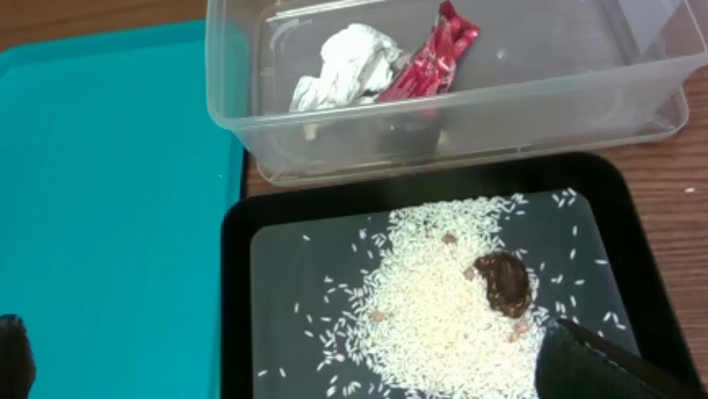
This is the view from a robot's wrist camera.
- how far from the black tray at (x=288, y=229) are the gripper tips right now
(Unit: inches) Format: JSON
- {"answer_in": 12.6}
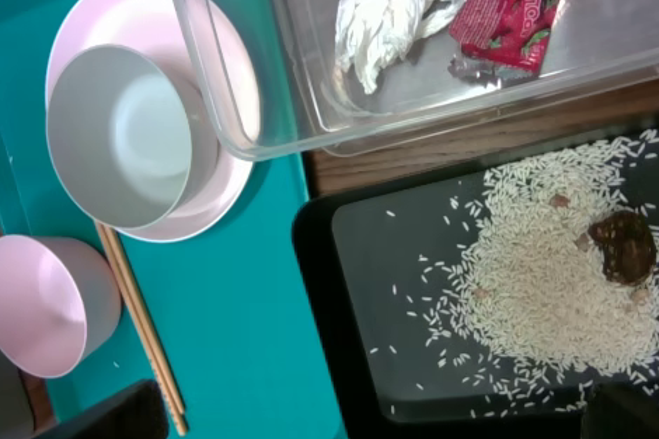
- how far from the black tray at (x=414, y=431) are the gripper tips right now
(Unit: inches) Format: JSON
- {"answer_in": 10.1}
